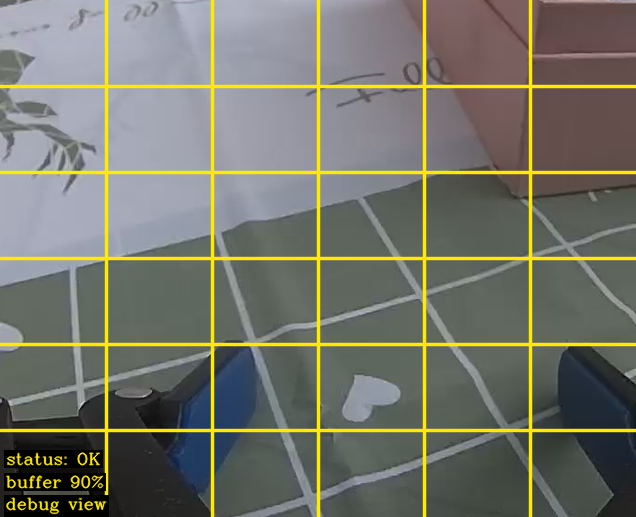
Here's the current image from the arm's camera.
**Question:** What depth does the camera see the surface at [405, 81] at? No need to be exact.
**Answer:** 281 millimetres.

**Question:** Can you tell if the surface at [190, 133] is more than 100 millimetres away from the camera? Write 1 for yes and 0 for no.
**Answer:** 1

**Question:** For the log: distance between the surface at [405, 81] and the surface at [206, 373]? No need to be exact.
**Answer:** 191 millimetres.

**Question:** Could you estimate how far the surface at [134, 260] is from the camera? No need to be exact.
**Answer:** 208 millimetres.

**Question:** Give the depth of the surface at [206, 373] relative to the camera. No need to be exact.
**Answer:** 126 millimetres.

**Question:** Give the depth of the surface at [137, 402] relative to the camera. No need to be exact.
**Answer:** 105 millimetres.

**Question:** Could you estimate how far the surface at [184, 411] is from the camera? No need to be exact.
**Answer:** 110 millimetres.

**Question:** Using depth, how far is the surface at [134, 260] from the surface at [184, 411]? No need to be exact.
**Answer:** 107 millimetres.

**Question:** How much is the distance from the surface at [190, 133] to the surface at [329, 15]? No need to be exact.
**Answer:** 125 millimetres.

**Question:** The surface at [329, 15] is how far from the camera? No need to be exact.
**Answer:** 343 millimetres.

